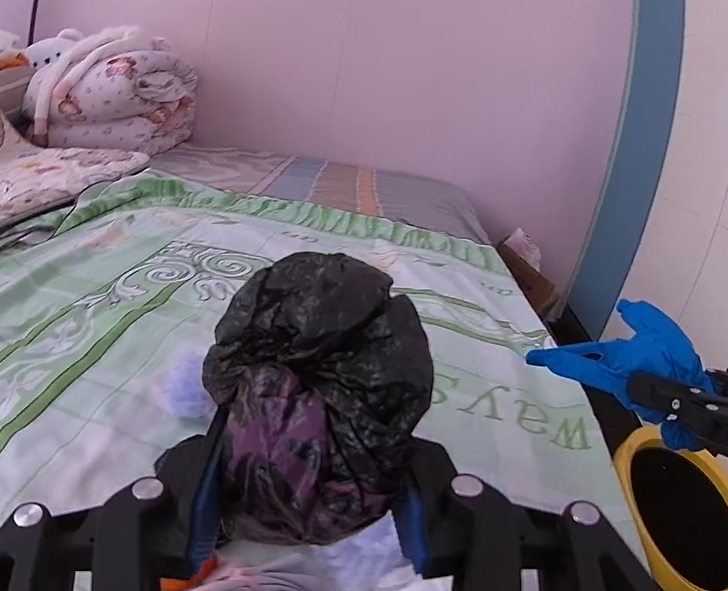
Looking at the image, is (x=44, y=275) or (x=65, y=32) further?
(x=65, y=32)

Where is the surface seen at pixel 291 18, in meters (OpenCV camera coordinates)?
(-0.253, -1.141, 1.379)

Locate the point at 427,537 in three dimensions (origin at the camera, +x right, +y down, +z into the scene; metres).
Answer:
(0.013, 0.044, 0.065)

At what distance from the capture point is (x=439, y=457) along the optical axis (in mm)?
88

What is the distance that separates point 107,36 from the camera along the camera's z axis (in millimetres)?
1057

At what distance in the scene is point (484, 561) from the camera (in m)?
0.054

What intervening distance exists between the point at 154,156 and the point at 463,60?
1.238m

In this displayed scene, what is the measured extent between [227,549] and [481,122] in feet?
5.442

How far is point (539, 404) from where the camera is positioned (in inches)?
16.81

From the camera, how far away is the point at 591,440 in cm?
38.2

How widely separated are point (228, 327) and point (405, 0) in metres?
1.708

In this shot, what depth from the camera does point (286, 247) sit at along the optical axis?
2.183 feet

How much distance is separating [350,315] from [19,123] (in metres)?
1.679

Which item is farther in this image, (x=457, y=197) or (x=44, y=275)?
(x=457, y=197)

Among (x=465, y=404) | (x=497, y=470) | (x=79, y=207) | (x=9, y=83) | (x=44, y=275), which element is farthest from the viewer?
(x=9, y=83)

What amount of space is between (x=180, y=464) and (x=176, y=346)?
1.078 ft

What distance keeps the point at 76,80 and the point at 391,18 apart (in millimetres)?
1197

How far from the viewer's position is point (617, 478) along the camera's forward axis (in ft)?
1.086

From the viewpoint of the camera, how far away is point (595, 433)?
0.389m

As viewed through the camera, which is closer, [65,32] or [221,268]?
[221,268]

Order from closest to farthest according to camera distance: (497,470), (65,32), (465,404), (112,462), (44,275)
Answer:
(112,462)
(497,470)
(465,404)
(44,275)
(65,32)

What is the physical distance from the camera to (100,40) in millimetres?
1043

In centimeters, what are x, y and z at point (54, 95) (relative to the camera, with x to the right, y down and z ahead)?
(-102.1, -71.2, 97.5)
